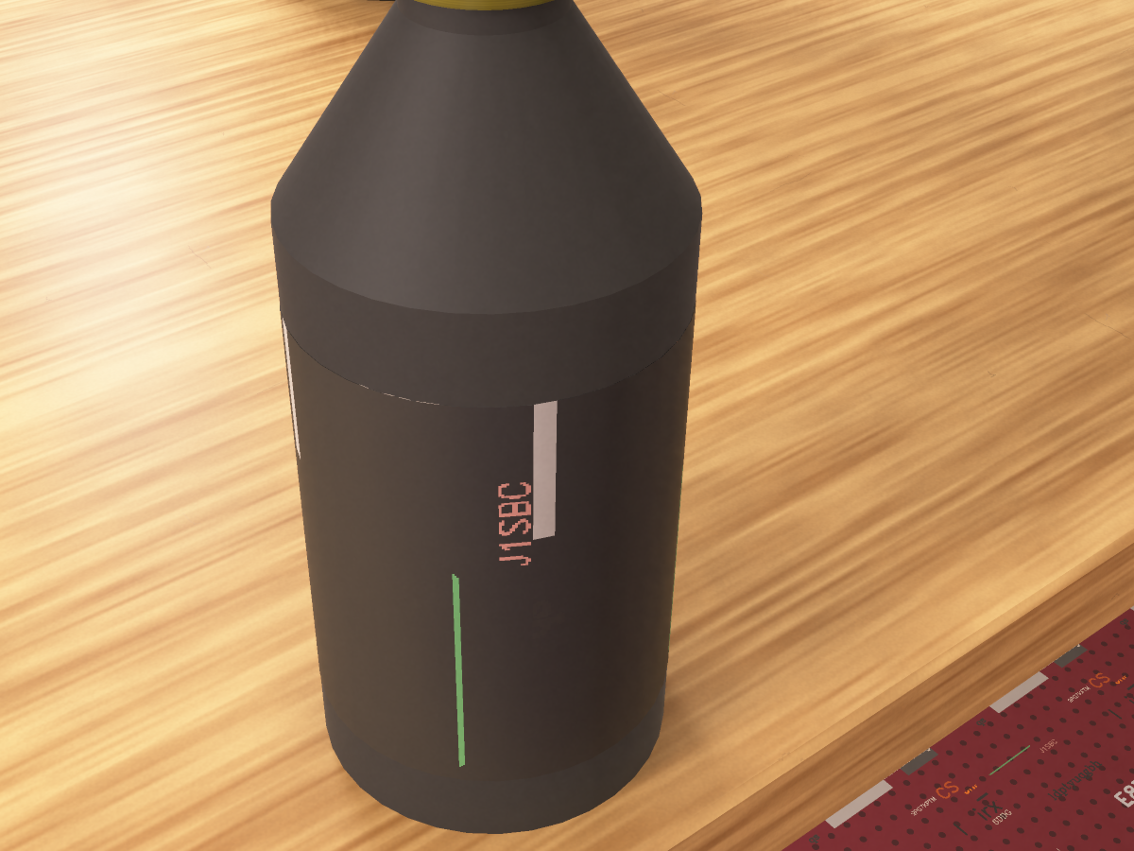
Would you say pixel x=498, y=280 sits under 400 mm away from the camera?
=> yes
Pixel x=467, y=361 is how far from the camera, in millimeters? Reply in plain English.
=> Close to 229 mm.
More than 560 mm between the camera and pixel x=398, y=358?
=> no
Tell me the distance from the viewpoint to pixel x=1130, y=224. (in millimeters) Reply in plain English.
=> Maybe 485 mm.
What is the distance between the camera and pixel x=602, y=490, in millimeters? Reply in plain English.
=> Somewhere near 250 mm.
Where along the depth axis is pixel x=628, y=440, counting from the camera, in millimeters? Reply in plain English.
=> Depth: 248 mm.
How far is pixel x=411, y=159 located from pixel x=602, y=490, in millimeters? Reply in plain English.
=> ~62 mm
